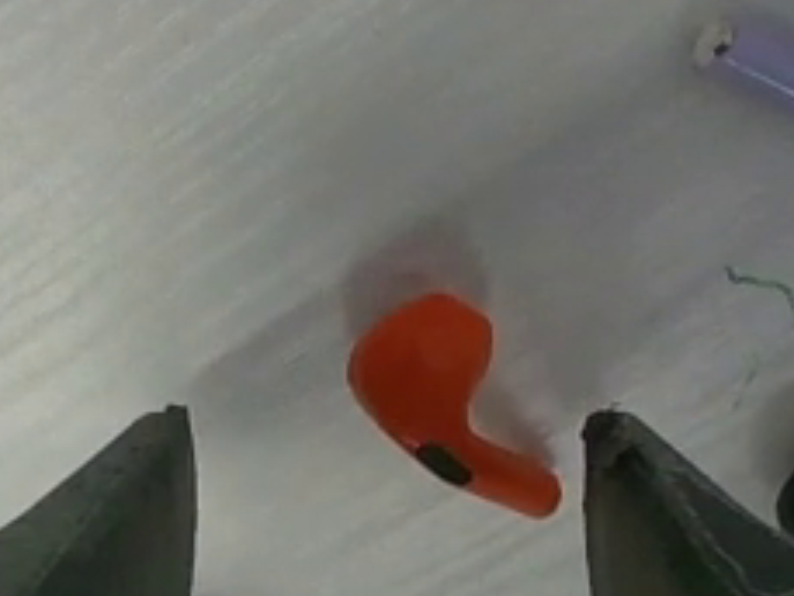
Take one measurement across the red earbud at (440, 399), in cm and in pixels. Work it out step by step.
Real span ≈ 2.3 cm
Opposite edges: (400, 306), (482, 497)
Apparent span = √((482 − 400)² + (497 − 306)²) = 208 px
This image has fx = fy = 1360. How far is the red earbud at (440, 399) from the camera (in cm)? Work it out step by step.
Depth = focal length × real span ÷ apparent span = 1360 × 2.3 ÷ 208 = 15.0 cm
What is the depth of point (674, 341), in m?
0.15
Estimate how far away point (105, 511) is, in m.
0.11
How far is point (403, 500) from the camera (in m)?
0.16
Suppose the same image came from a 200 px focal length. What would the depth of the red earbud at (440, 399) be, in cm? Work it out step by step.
Depth = focal length × real span ÷ apparent span = 200 × 2.3 ÷ 208 = 2.2 cm
